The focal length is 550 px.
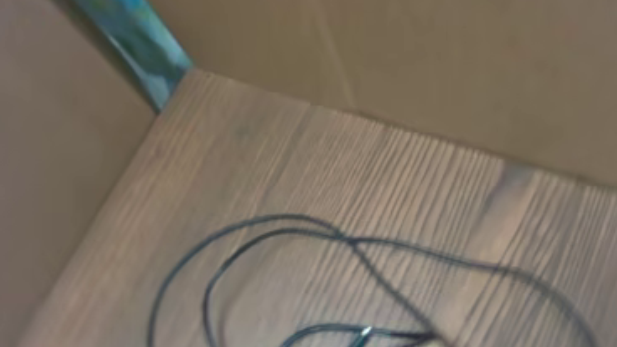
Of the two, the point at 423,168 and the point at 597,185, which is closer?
the point at 597,185

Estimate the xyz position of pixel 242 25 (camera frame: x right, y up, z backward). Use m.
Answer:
(-0.058, 0.132, -0.510)

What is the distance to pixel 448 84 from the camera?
437 millimetres

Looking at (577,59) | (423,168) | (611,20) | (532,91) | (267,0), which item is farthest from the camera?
(423,168)

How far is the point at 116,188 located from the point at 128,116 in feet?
0.260

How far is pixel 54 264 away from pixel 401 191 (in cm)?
35.3

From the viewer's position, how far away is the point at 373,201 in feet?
1.688

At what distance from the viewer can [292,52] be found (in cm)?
51.1

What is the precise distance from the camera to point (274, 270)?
1.688 ft

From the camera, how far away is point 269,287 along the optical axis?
1.669 feet

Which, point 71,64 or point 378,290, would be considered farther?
point 71,64

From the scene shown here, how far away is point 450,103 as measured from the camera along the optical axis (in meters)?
0.458

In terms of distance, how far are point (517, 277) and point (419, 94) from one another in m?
0.178

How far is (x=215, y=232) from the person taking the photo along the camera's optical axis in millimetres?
552

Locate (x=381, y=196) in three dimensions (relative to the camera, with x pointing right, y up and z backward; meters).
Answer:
(0.070, -0.023, -0.515)

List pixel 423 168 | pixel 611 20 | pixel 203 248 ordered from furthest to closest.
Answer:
pixel 203 248, pixel 423 168, pixel 611 20

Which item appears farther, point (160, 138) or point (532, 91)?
point (160, 138)

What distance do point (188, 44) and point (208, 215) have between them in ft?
0.605

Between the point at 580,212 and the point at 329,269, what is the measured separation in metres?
0.229

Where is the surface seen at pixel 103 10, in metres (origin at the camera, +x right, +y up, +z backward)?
(-0.190, 0.151, -0.540)

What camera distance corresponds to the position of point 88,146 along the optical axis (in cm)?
56.5

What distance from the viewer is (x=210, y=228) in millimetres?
555

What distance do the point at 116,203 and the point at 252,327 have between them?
216 mm
